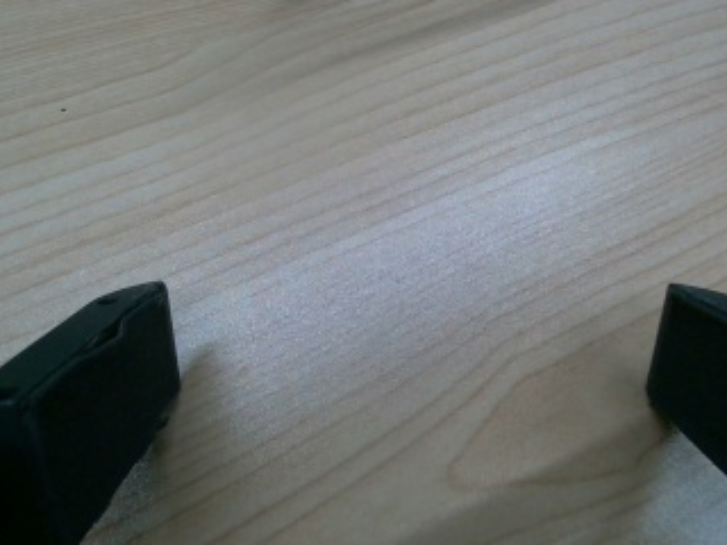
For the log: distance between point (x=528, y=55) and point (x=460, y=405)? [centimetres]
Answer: Around 10.1 centimetres, point to point.
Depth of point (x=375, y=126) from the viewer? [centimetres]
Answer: I'd estimate 12.7 centimetres.
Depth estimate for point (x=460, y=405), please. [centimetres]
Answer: I'd estimate 9.5 centimetres.
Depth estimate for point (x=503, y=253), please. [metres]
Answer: Its depth is about 0.111 metres.
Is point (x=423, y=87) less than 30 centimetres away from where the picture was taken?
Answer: Yep.
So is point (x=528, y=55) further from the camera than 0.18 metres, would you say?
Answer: Nope.
